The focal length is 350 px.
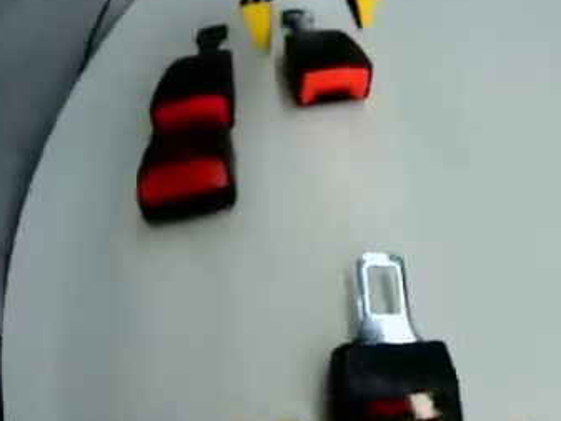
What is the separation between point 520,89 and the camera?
0.823 ft

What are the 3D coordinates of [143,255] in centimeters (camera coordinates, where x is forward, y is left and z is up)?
(17.3, 7.2, -2.0)

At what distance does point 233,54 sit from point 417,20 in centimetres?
18.7

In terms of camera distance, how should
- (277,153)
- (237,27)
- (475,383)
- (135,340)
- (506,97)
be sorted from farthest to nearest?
1. (237,27)
2. (506,97)
3. (277,153)
4. (135,340)
5. (475,383)

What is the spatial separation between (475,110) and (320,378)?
8.47 inches

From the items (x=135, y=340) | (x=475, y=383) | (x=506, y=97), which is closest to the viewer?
(x=475, y=383)

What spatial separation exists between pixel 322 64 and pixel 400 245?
0.121m

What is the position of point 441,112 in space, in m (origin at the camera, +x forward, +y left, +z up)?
(0.224, -0.108, 0.073)

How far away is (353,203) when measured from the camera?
0.182 metres

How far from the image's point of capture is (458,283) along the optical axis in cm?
15.4

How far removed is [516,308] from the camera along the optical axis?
14.4cm

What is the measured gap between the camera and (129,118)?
233 millimetres

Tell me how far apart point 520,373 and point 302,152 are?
0.168 metres

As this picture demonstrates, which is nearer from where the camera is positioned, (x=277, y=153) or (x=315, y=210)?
(x=315, y=210)

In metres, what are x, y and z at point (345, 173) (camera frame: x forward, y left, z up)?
(0.194, -0.035, 0.021)

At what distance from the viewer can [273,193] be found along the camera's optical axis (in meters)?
0.188

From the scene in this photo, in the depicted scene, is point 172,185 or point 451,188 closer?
point 172,185

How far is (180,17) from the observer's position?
32.0 centimetres

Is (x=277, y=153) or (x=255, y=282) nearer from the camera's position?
(x=255, y=282)

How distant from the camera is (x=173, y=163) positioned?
16.4 centimetres

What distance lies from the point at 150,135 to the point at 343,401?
0.195 m

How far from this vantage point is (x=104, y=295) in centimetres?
16.3

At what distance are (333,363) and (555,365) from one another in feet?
0.389
